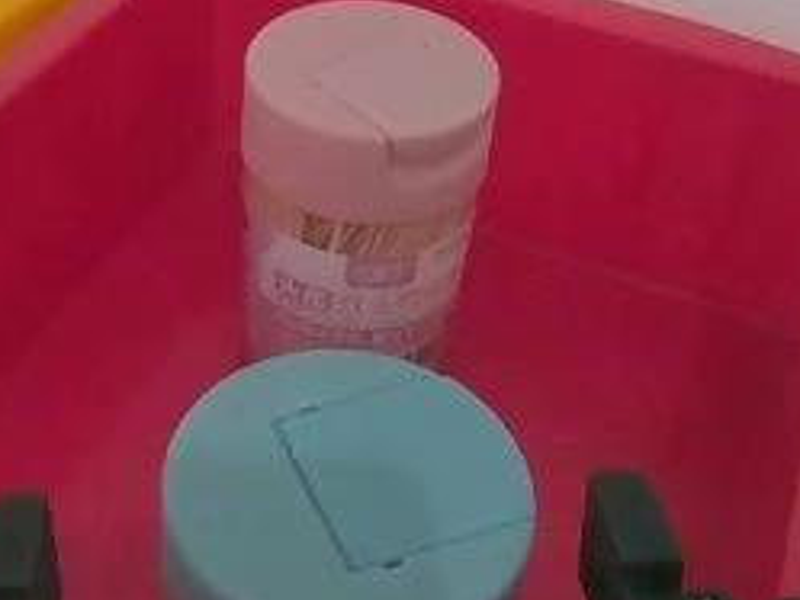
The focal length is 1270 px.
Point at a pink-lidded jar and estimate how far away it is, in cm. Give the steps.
Location: (364, 171)
Endpoints: (244, 176), (485, 181)
Apparent size = √((485 − 244)² + (181 − 176)²) = 241 px
True size ≈ 4.7 cm
Depth = focal length × true size / apparent size = 1270 × 4.7 / 241 = 24.8 cm
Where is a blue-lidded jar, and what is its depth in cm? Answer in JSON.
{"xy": [351, 518], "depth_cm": 16.2}
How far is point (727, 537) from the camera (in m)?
0.26
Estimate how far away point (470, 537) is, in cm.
16.0
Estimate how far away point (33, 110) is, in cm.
26.5
